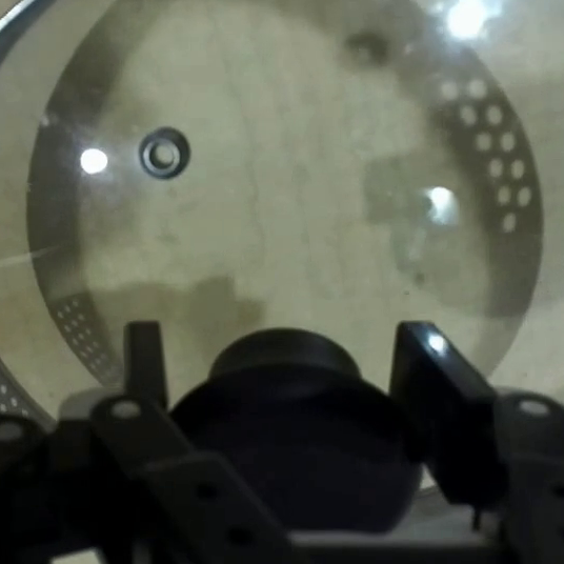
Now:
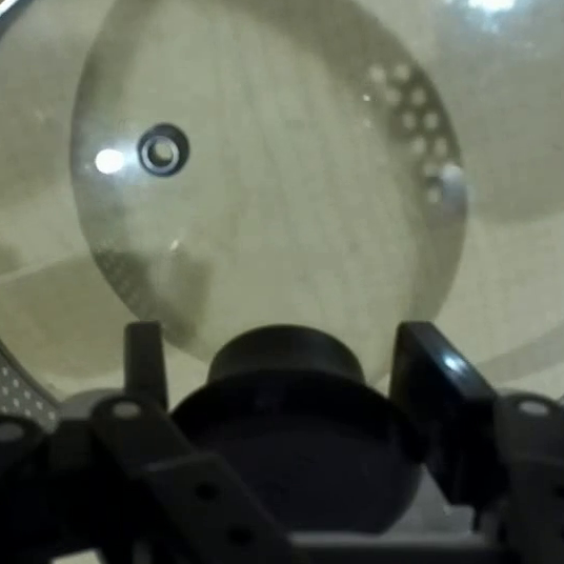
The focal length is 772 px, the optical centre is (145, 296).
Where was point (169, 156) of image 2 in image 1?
moved
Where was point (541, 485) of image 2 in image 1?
on the gripper
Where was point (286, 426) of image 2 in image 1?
moved
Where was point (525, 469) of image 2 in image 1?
on the gripper
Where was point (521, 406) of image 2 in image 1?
on the gripper
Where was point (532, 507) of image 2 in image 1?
on the gripper
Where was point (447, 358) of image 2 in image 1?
on the gripper
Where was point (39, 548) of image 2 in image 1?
on the gripper
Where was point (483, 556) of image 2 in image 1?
on the gripper
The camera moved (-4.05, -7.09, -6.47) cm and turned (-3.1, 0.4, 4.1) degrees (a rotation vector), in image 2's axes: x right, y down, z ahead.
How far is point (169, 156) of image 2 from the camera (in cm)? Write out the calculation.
Same point in image 1: it moved, so can't triangulate
Estimated depth ≈ 26.8 cm
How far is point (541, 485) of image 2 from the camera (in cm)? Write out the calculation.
Same point in image 1: it moves with the camera, so can't triangulate
Estimated depth ≈ 9.8 cm
